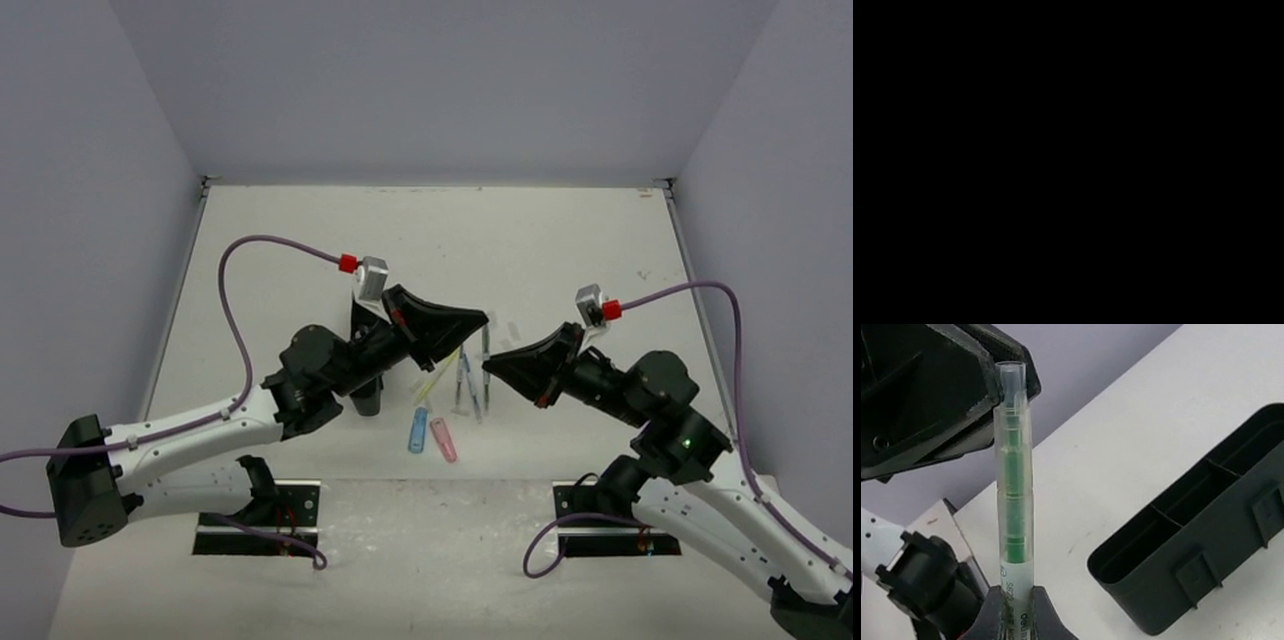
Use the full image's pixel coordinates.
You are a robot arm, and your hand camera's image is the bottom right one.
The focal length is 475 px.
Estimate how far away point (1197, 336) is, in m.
0.762
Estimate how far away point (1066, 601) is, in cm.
56.2
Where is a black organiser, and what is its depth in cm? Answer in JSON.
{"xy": [1209, 517], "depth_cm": 41.1}
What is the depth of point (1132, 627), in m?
0.490
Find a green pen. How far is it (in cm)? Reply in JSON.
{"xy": [1012, 475], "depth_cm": 12.6}
